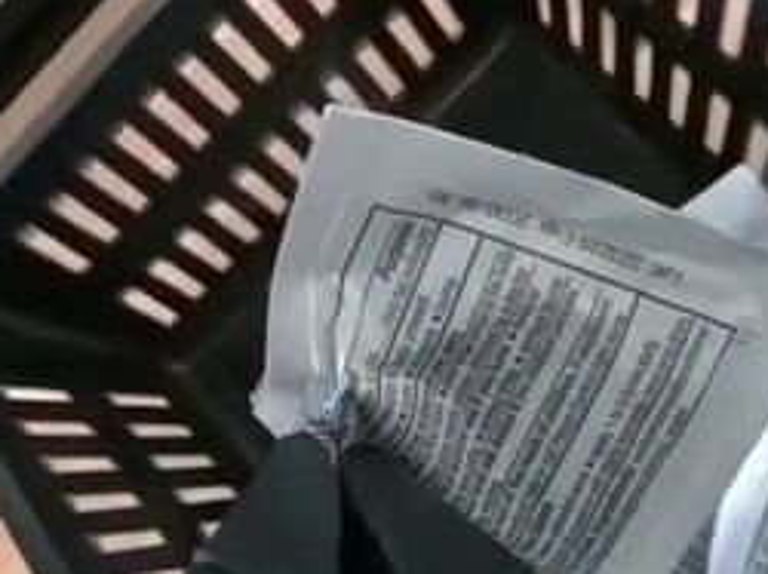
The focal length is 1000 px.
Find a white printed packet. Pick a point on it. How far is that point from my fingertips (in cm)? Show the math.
Where the fingertips would meet: at (346, 486), depth ≈ 11.0 cm
White printed packet: at (536, 336), depth ≈ 10.3 cm
Forward = object depth - fingertip depth = 10.3 - 11.0 = -0.7 cm
Right of the fingertips ≈ 1.9 cm
Down from the fingertips ≈ -1.7 cm
Straight-line distance = sqrt(forward^2 + right^2 + down^2) = sqrt((-0.7)^2 + 1.9^2 + (-1.7)^2) = 2.6 cm
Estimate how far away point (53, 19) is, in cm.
20.7
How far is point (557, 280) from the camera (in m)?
0.102
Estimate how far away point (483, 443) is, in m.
0.105
